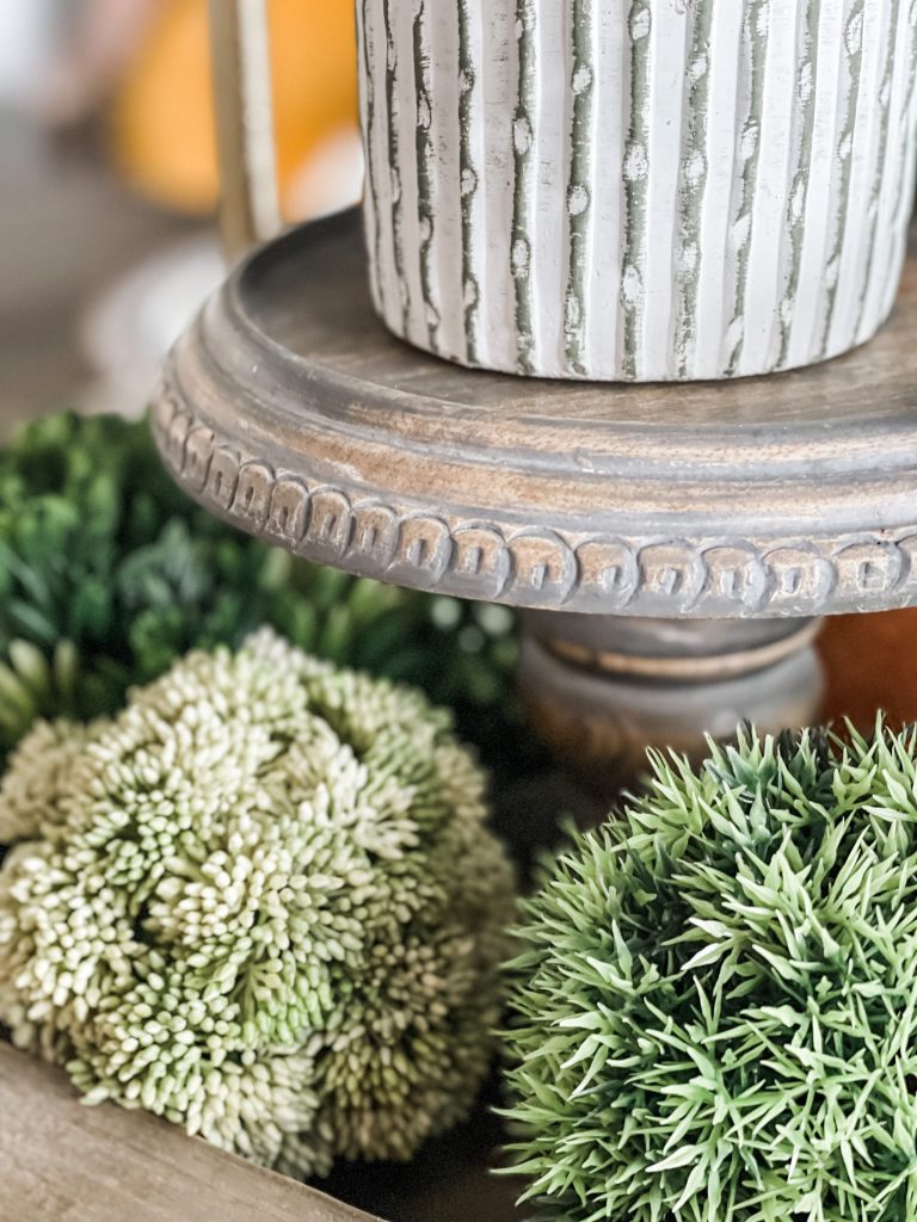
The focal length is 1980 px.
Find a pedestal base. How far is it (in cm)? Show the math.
Position in the image: (662, 685)
Opposite edges: (522, 696), (820, 671)
Apparent size = √((820 − 522)² + (696 − 671)²) = 299 px
Real size ≈ 7.5 cm
Depth = focal length × real size / apparent size = 1980 × 7.5 / 299 = 49.7 cm
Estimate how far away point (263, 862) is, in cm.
45.7
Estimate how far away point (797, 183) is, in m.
0.432
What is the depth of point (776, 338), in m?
0.444
